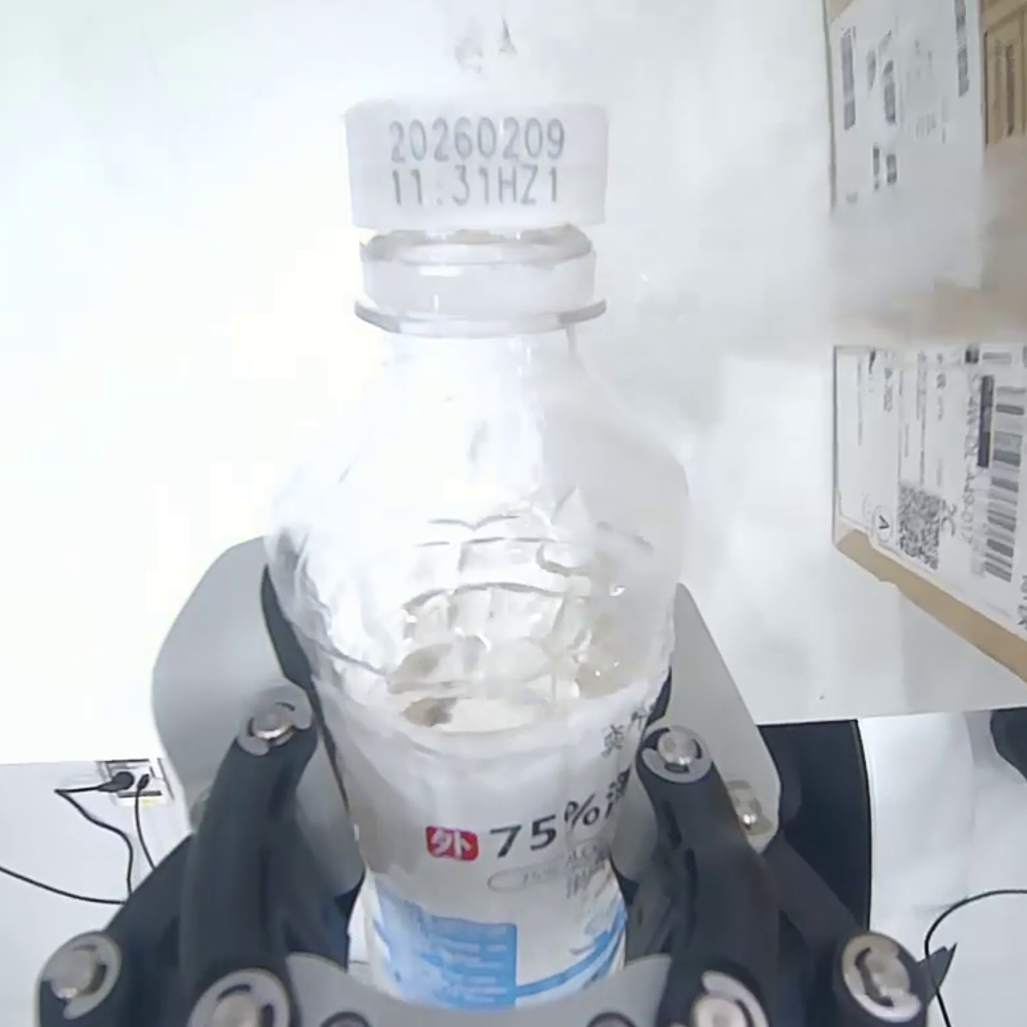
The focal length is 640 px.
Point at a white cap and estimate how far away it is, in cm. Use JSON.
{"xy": [434, 168], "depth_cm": 6.9}
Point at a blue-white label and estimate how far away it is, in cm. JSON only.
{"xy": [458, 963], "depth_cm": 11.2}
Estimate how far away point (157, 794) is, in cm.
110.0
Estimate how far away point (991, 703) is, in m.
0.331
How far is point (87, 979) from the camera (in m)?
0.068
